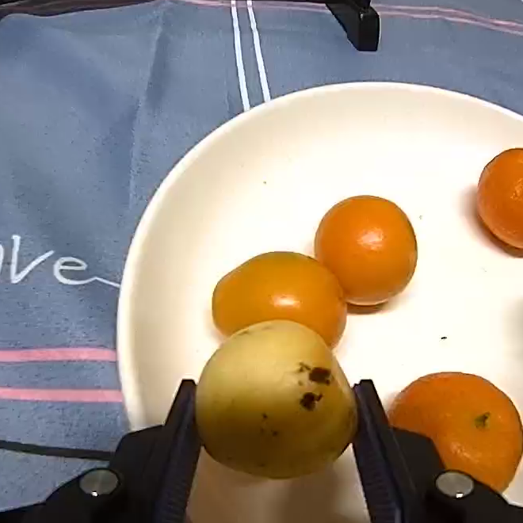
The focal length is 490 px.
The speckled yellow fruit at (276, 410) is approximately 3.4 centimetres in width.
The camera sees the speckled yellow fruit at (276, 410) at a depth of 9.5 centimetres.
